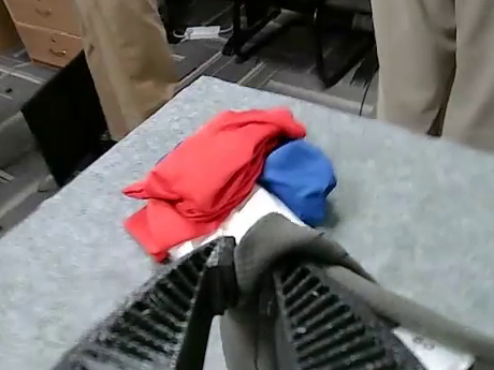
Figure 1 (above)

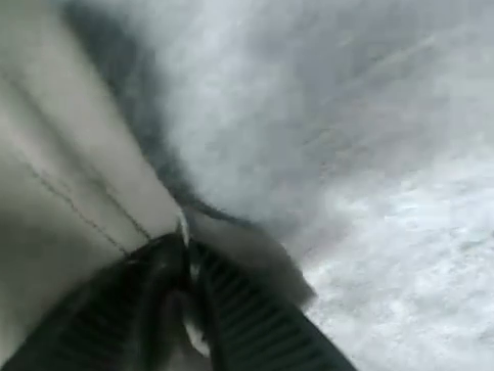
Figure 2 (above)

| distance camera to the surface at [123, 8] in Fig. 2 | 90 millimetres |
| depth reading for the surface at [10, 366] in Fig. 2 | 82 millimetres |
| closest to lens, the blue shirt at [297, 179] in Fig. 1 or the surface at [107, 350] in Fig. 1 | the surface at [107, 350] in Fig. 1 |
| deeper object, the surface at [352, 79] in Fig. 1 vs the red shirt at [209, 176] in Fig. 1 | the surface at [352, 79] in Fig. 1 |
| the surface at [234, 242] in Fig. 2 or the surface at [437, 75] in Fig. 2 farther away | the surface at [234, 242] in Fig. 2 |
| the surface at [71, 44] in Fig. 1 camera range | 2154 millimetres |
